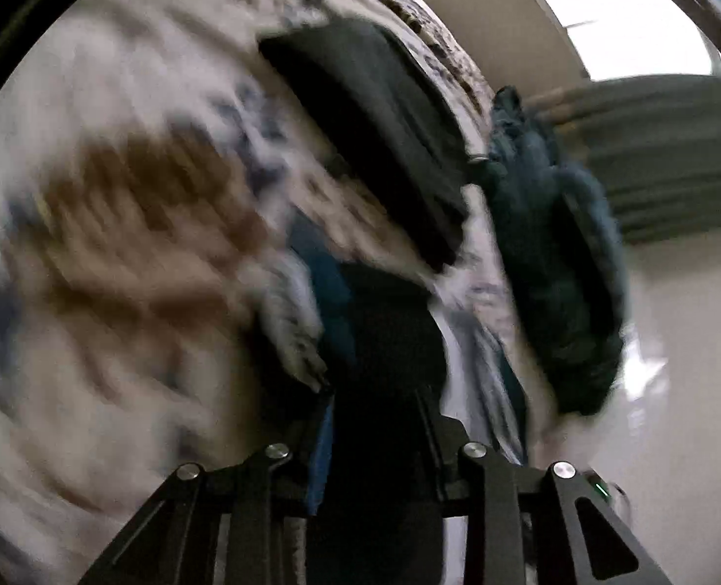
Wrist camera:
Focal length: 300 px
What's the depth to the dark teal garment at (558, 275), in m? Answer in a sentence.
Looking through the camera, the dark teal garment at (558, 275) is about 0.474 meters away.
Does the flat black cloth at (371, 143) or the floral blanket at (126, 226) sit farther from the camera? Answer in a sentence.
Of the flat black cloth at (371, 143) and the floral blanket at (126, 226), the more distant from the viewpoint is the flat black cloth.
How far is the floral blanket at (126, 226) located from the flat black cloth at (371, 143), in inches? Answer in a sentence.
In the real scene, the floral blanket at (126, 226) and the flat black cloth at (371, 143) are separated by 8.4 inches, point to point.
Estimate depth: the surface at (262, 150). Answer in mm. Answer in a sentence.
From the viewpoint of this photo, the surface at (262, 150) is 200 millimeters away.
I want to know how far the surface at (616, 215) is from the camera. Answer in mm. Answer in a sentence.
The estimated depth of the surface at (616, 215) from the camera is 1109 millimeters.
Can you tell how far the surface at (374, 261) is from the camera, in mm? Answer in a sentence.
The z-distance from the camera to the surface at (374, 261) is 277 millimeters.
